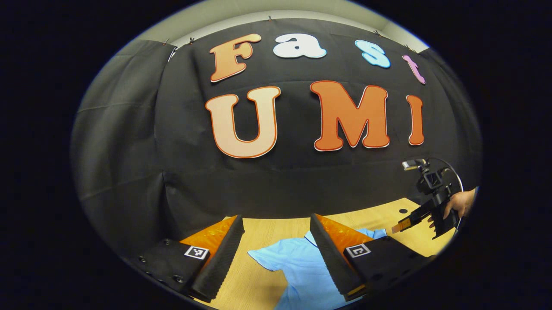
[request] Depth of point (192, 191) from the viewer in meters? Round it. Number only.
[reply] 0.60
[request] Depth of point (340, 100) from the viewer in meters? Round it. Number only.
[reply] 0.46
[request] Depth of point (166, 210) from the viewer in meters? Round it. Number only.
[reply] 0.48
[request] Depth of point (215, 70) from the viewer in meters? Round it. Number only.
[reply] 0.47
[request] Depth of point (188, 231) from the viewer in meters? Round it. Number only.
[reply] 0.54
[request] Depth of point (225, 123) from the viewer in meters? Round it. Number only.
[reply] 0.55
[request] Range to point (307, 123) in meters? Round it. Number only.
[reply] 0.52
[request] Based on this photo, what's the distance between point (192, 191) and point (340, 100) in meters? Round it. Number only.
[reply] 0.83
